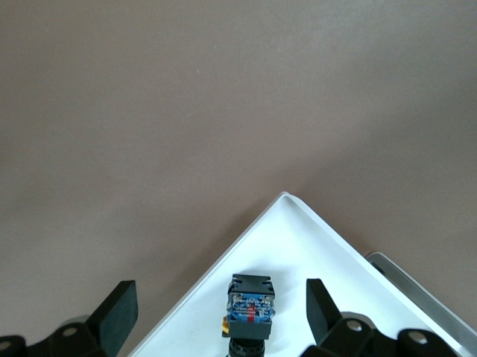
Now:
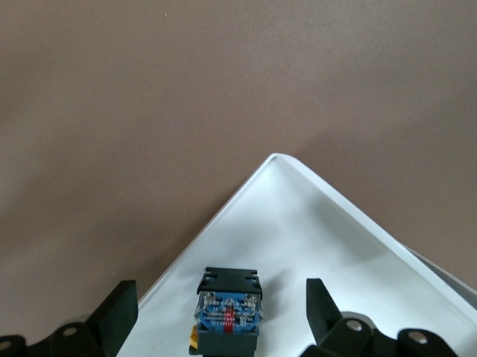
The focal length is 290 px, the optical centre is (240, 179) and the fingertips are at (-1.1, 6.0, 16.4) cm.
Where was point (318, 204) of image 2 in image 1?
[316, 230]
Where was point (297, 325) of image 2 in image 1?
[300, 317]
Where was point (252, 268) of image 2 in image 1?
[267, 275]
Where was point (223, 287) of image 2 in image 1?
[247, 289]
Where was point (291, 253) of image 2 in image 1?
[297, 263]
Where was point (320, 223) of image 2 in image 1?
[318, 243]
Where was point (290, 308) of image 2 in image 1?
[295, 304]
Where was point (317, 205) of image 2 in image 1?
[315, 230]
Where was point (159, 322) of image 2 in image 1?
[197, 314]
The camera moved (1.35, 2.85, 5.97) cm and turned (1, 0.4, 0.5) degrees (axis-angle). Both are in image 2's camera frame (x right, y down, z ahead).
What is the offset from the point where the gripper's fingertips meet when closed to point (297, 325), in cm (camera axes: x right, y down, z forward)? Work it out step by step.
In image 1: (300, 317)
Lens distortion: small
With the camera's turn undone = (300, 317) rotated by (-1, -0.4, -0.5) degrees = (300, 323)
Shift in x = 300 − 297 = 3 px, too small to triangulate
Estimated depth ≈ 19.5 cm
Right of the camera = (x − centre x) × depth ÷ focal length = (297 − 240) × 19.5 ÷ 290 = 3.8 cm
Down from the camera = (y − centre y) × depth ÷ focal length = (325 − 179) × 19.5 ÷ 290 = 9.8 cm
Offset = (right, down, depth) − fingertips = (3.8, 9.8, 19.5) − (-1.1, 6.0, 16.4) = (4.9, 3.8, 3.1) cm
Between the fingers? no
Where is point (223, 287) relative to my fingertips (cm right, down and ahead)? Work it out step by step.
In image 1: (247, 289)
Lens distortion: small
With the camera's turn undone = (247, 289) rotated by (-1, -0.4, -0.5) degrees = (246, 295)
Shift in x = 246 − 223 = 23 px
Pixels from centre = 246 − 240 = 6 px
Depth = (focal length × move right − pixels from centre × move ahead) ÷ shift = (290 × 1.35 − 6 × 5.97) ÷ 23 = (391.5 − 35.82) ÷ 23 = 355.68 ÷ 23 = 15.5 cm
Right of the camera = (x − centre x) × depth ÷ focal length = (223 − 240) × 15.5 ÷ 290 = -0.9 cm
Down from the camera = (y − centre y) × depth ÷ focal length = (287 − 179) × 15.5 ÷ 290 = 5.8 cm
Offset = (right, down, depth) − fingertips = (-0.9, 5.8, 15.5) − (-1.1, 6.0, 16.4) = (0.2, -0.2, -0.9) cm
Between the fingers? yes
